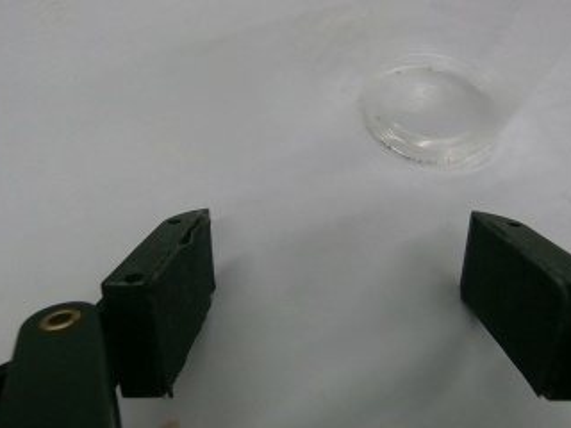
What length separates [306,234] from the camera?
109 millimetres

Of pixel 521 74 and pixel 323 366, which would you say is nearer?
pixel 323 366

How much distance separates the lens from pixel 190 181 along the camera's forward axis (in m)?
0.119

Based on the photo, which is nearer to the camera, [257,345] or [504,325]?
[504,325]

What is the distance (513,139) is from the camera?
0.413ft

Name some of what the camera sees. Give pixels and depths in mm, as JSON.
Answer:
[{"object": "cup", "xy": [429, 109], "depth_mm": 132}]

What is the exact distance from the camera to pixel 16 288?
0.102 meters

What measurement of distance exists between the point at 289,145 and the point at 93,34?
9.7 cm

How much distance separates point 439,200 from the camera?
0.374 feet

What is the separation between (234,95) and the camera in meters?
0.137

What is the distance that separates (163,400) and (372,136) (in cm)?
9.6

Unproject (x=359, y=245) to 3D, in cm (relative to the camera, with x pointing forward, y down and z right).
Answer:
(10.7, 0.9, 2.1)

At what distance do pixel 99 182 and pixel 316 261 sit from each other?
70mm

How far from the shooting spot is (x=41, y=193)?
0.117 meters

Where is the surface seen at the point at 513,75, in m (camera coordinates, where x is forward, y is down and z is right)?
(0.142, -0.052, 0.086)

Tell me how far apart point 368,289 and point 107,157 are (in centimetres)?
8.9

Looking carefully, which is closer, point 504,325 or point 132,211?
point 504,325

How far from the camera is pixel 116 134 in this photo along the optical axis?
0.128 meters
